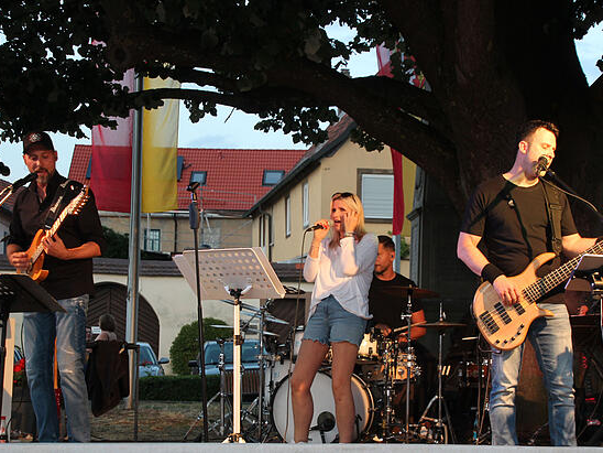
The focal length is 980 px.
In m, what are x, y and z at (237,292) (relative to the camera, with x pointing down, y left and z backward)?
(0.50, 0.49, -7.50)

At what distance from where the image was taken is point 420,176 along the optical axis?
16.3 m

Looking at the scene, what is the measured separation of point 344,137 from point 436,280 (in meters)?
23.8

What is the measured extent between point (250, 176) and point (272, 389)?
5661cm

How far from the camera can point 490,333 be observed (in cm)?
596

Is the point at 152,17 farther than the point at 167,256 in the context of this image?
No

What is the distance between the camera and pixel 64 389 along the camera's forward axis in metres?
7.15

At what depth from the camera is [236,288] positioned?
24.7ft

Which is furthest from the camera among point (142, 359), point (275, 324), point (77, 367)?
point (142, 359)

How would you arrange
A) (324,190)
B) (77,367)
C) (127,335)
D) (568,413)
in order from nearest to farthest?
(568,413) → (77,367) → (127,335) → (324,190)

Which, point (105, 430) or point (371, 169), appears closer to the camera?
point (105, 430)

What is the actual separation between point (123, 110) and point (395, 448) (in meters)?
8.78

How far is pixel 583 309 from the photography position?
8.87 meters

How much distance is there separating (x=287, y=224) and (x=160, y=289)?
18698 mm

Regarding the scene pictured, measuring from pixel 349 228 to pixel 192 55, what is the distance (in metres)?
2.66

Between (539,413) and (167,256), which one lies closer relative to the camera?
(539,413)

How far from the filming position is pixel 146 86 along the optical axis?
1473 centimetres

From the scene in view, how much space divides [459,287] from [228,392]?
533cm

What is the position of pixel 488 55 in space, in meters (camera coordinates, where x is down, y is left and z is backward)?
(-1.55, -1.69, -8.84)

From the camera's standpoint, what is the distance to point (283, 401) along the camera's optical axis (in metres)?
9.49

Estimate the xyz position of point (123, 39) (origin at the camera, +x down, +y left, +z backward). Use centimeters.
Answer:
(-168, 159, -891)

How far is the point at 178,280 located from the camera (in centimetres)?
3056

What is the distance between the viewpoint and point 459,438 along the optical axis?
1042cm
